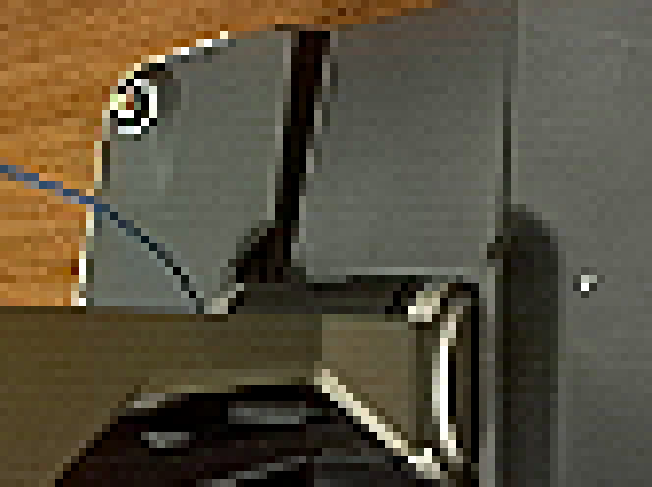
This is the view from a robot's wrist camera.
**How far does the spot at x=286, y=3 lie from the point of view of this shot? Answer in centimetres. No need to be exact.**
72 cm

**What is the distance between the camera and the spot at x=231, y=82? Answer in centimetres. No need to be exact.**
65 cm

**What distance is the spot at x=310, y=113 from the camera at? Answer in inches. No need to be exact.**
25 in

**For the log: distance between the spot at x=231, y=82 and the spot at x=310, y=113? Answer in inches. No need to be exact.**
3 in

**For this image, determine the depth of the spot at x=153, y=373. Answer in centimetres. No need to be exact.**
24 cm

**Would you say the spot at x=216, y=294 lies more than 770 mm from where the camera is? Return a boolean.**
false

